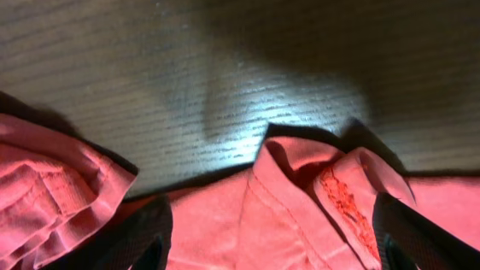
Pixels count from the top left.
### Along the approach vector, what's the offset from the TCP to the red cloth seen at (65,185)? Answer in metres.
0.02

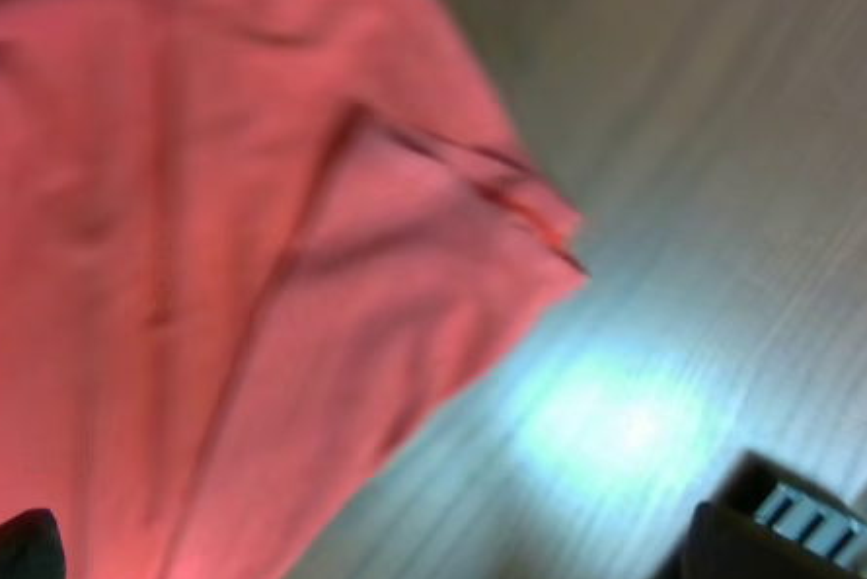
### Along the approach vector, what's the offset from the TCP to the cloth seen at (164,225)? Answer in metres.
0.21

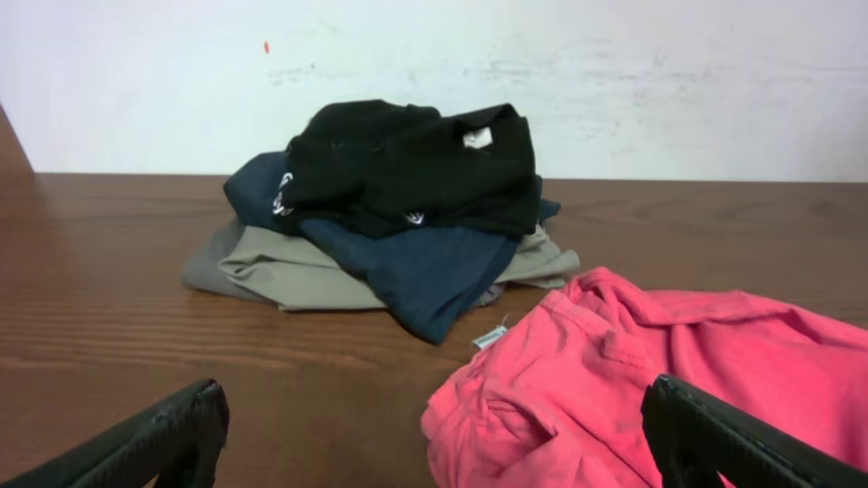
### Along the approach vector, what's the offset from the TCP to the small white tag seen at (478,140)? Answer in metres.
0.35

